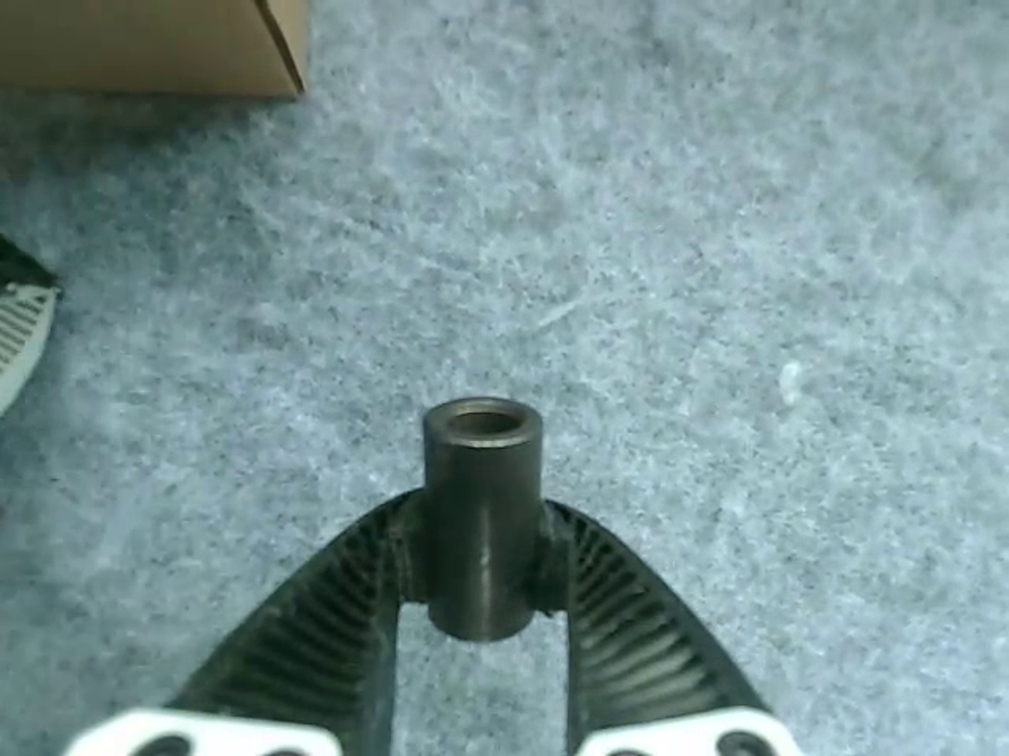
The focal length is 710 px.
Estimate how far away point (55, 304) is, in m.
0.15
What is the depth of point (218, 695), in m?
0.08
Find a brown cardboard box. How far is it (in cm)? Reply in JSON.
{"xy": [114, 46], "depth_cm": 13.1}
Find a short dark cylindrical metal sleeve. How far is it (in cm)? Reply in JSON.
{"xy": [481, 441], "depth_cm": 10.2}
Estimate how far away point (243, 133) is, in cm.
15.3
